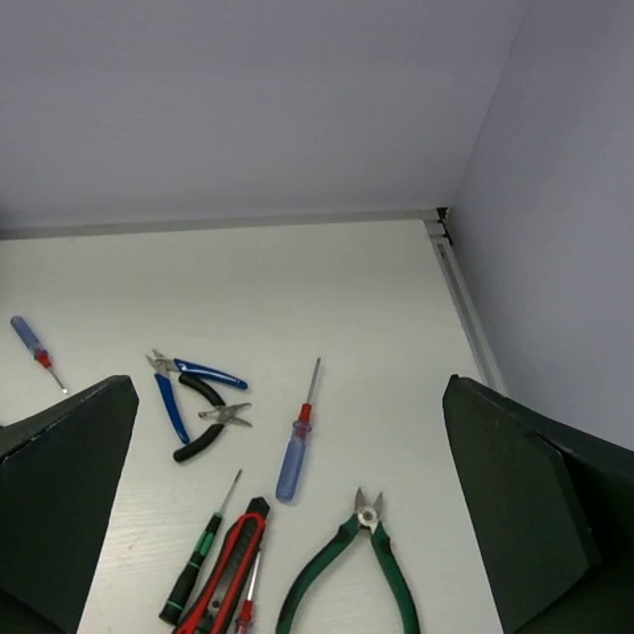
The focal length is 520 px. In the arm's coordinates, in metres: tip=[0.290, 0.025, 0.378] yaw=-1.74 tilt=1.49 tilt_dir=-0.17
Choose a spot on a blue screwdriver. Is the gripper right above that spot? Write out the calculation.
Blue screwdriver: at (295, 455)
Going straight down, the gripper lands at: (273, 594)
Offset right in the image ≈ 0.019 m
Offset up in the image ≈ 0.123 m
Image right, in the arm's axes = (cos(yaw), sin(yaw)) = (cos(-1.74), sin(-1.74)) = (-0.168, -0.986)
Image up, in the arm's axes = (-sin(yaw), cos(yaw)) = (0.986, -0.168)
Move = offset right * image right + offset up * image up = 0.019 * (-0.168, -0.986) + 0.123 * (0.986, -0.168) = (0.118, -0.039) m
Target = tip + move = (0.290, 0.025) + (0.118, -0.039) = (0.408, -0.014) m
Length of the move = sqrt(0.118^2 + (-0.039)^2) = 0.124 m
Lined up (within 0.02 m)? 0.124 >= 0.02, so no
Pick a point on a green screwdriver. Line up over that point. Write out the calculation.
Green screwdriver: at (175, 604)
Going straight down, the gripper lands at: (273, 594)
Offset right in the image ≈ -0.083 m
Offset up in the image ≈ -0.011 m
Image right, in the arm's axes = (cos(yaw), sin(yaw)) = (cos(-1.74), sin(-1.74)) = (-0.168, -0.986)
Image up, in the arm's axes = (-sin(yaw), cos(yaw)) = (0.986, -0.168)
Move = offset right * image right + offset up * image up = -0.083 * (-0.168, -0.986) + (-0.011) * (0.986, -0.168) = (0.003, 0.084) m
Target = tip + move = (0.290, 0.025) + (0.003, 0.084) = (0.293, 0.109) m
Length of the move = sqrt(0.003^2 + 0.084^2) = 0.084 m
Lined up before the move (within 0.02 m)? 0.084 >= 0.02, so no
